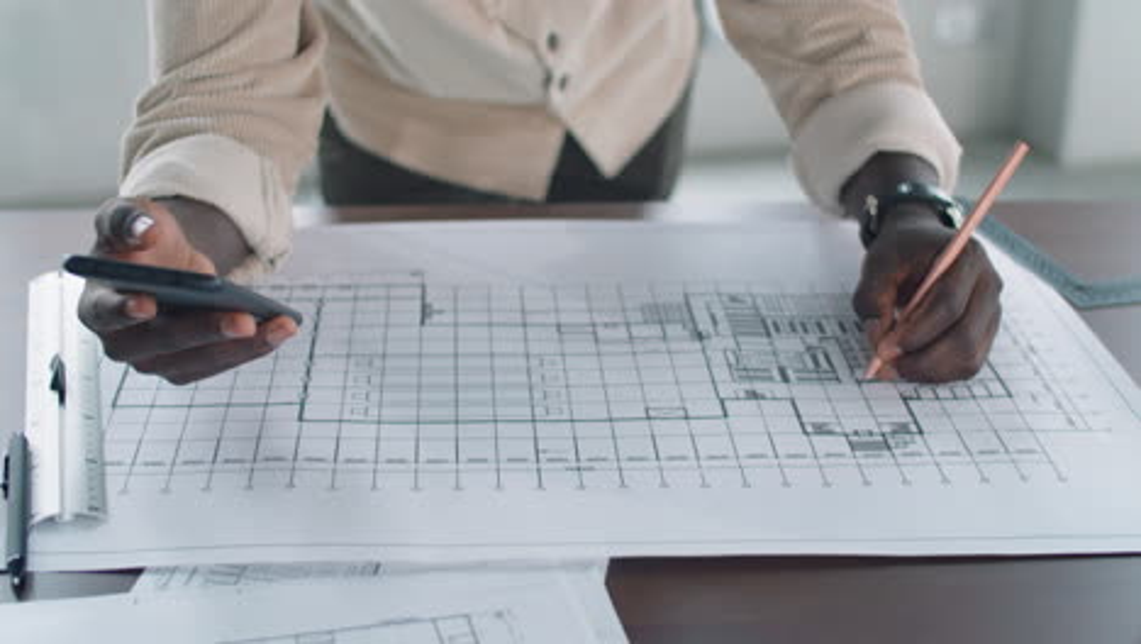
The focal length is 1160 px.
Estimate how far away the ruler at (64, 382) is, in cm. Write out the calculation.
Edges: (56, 271), (67, 521)
True size across the view: about 14.8 cm
Size in the image = sqrt((67 - 56)^2 + (521 - 271)^2) = 250 px
Depth = focal length * true size / size in the image = 1160 * 14.8 / 250 = 68.7 cm
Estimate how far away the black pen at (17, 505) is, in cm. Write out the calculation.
Edges: (16, 432), (15, 598)
True size across the view: about 8.6 cm
Size in the image = sqrt((16 - 15)^2 + (598 - 432)^2) = 166 px
Depth = focal length * true size / size in the image = 1160 * 8.6 / 166 = 60.1 cm
